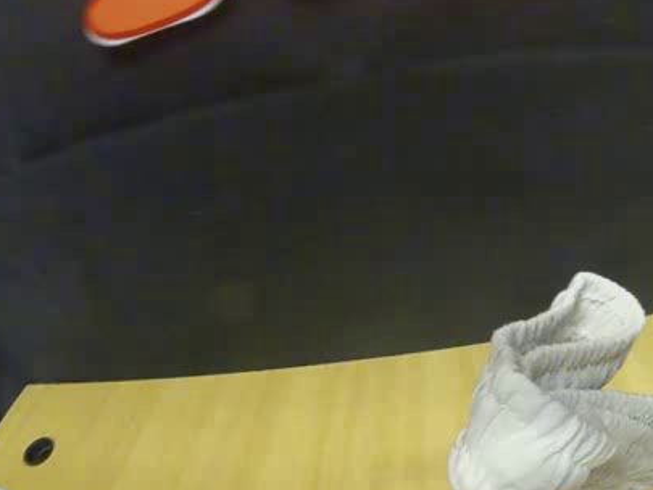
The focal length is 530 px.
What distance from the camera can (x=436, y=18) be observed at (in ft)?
1.038

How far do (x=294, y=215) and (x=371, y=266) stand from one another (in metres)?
0.090

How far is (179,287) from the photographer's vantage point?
1.741 feet

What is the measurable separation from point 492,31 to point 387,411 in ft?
1.159

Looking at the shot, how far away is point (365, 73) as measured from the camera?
0.353m

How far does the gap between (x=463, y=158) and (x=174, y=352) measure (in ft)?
1.394

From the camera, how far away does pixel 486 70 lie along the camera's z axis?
334mm

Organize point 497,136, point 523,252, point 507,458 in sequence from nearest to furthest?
point 507,458, point 497,136, point 523,252

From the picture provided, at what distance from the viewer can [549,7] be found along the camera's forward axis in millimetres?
292

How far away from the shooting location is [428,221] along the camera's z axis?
0.429 metres

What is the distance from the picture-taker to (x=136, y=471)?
43.8 centimetres

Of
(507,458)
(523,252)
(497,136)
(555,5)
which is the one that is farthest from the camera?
(523,252)

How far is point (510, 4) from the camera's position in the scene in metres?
0.298

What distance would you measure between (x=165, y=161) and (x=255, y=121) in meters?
0.097

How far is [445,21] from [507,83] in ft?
0.222

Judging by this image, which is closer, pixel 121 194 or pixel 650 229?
pixel 650 229

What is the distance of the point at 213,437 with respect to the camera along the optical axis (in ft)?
1.500

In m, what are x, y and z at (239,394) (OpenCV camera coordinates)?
(-0.097, 0.167, 0.510)

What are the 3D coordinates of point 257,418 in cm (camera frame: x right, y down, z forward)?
(-7.5, 18.1, 46.9)

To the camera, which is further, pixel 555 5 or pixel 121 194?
pixel 121 194

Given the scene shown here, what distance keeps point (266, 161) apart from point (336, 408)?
248 millimetres

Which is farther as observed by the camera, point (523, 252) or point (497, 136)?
point (523, 252)

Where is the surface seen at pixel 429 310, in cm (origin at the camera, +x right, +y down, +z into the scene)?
(10.0, 7.3, 49.7)
